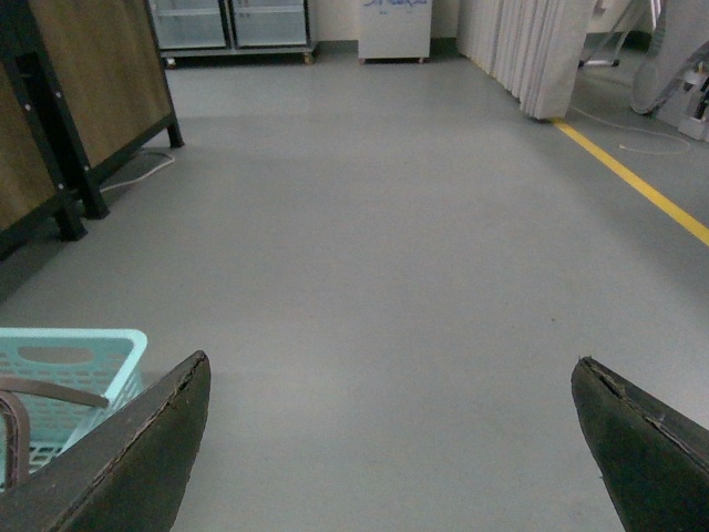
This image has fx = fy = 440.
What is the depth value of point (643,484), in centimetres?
7.8 centimetres.
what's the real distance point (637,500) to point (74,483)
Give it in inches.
3.7 inches.
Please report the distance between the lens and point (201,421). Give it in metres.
0.094 metres.
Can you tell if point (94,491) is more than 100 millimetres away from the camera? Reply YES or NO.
NO.
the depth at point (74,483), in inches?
2.4 inches.
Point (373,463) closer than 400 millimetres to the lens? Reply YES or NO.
NO.
